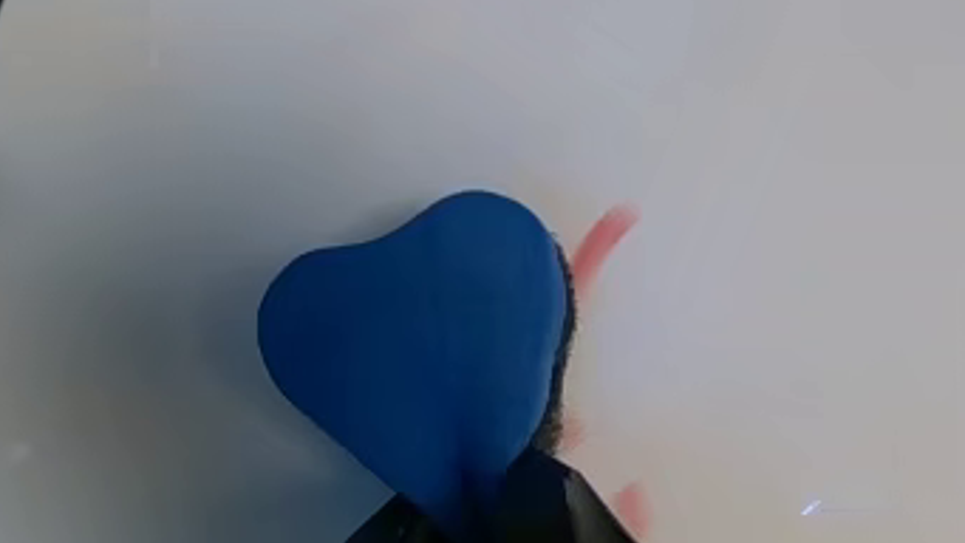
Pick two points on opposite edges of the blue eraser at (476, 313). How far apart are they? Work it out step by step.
True span ≈ 3.3 cm
Endpoints: (351, 452), (548, 234)
Apparent span = √((548 − 351)² + (452 − 234)²) = 294 px
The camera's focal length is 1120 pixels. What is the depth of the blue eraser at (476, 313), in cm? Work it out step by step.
Distance from the camera = focal length × true span ÷ apparent span = 1120 × 3.3 ÷ 294 = 12.6 cm
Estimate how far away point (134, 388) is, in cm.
17.0
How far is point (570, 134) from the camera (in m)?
0.150
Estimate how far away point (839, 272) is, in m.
0.141
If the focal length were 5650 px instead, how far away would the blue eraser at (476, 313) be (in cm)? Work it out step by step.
Distance from the camera = focal length × true span ÷ apparent span = 5650 × 3.3 ÷ 294 = 63.4 cm
